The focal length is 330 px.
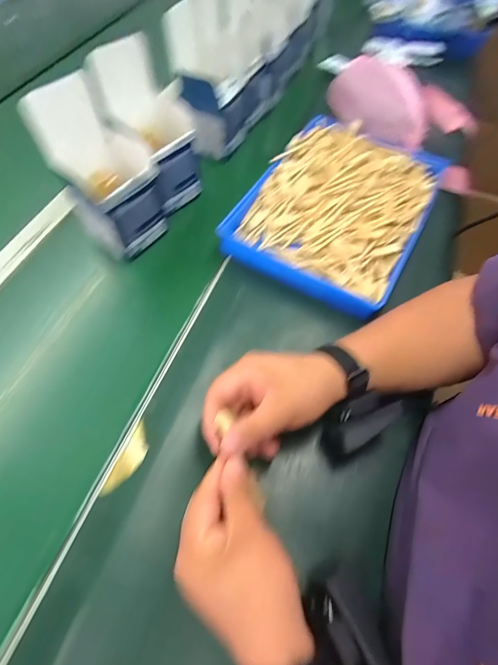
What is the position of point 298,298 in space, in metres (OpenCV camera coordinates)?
(0.066, -0.046, 0.446)

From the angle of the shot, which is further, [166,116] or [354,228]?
[166,116]

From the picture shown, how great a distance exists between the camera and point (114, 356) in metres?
0.813

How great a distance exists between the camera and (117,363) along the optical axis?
2.678 feet

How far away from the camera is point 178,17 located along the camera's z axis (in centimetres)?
50.3

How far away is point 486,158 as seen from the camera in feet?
2.666

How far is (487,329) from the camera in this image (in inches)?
12.24

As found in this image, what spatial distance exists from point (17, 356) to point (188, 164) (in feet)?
1.959

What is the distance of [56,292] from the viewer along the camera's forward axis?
2.489 ft

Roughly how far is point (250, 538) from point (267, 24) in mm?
942

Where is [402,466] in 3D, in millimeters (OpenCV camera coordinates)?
(156, 136, 338)

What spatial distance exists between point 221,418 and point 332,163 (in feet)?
1.359

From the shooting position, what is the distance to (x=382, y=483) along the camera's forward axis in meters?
0.348

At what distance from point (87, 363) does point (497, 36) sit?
115.0 centimetres

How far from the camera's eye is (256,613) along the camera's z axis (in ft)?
0.713

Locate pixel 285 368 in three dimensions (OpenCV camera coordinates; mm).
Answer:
(32, 32, 297)

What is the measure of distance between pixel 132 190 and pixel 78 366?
1.732 feet

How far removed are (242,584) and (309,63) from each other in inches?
35.27

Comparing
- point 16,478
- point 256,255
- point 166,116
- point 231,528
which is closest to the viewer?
point 231,528

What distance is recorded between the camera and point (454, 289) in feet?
1.190

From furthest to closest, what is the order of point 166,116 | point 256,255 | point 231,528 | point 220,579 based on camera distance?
1. point 166,116
2. point 256,255
3. point 231,528
4. point 220,579

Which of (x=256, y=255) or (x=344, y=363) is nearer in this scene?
(x=344, y=363)

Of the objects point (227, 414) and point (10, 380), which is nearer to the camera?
point (227, 414)
